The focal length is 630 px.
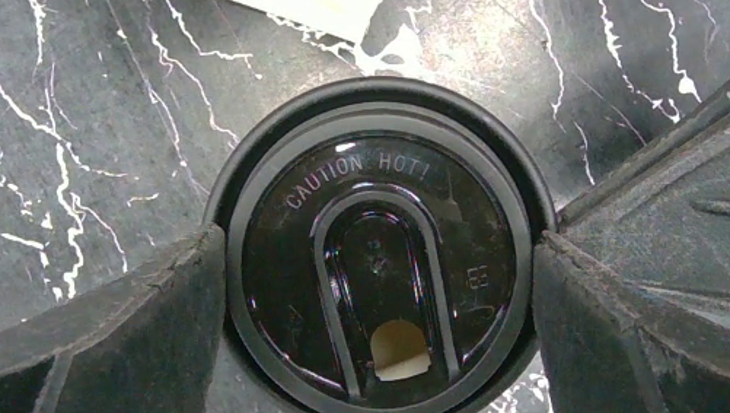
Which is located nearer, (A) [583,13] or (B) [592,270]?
(B) [592,270]

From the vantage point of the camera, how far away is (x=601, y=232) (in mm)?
139

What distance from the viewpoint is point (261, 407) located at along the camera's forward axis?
271 millimetres

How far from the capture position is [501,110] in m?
0.263

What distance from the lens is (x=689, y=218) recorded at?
0.434 feet

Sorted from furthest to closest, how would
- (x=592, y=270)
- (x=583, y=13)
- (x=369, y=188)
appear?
(x=583, y=13) → (x=369, y=188) → (x=592, y=270)

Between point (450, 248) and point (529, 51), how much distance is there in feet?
0.488

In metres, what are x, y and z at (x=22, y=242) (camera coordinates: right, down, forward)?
(-0.141, 0.015, 0.266)

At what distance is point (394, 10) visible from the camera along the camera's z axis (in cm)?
26.0

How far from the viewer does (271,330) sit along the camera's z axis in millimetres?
146

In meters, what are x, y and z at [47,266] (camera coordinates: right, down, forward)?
(-0.131, 0.024, 0.267)

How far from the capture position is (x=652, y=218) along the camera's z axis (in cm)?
13.5

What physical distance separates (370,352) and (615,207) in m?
0.064

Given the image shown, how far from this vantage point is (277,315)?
0.145 metres

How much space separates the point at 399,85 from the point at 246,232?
0.049 m

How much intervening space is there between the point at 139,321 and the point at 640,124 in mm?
231

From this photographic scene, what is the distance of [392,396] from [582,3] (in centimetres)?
19.3

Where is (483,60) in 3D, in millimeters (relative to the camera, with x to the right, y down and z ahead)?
(50, -61, 261)

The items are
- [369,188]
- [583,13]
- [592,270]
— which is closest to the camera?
[592,270]

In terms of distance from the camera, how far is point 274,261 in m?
0.144

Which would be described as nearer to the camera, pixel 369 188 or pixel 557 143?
pixel 369 188

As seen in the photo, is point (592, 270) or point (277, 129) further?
point (277, 129)
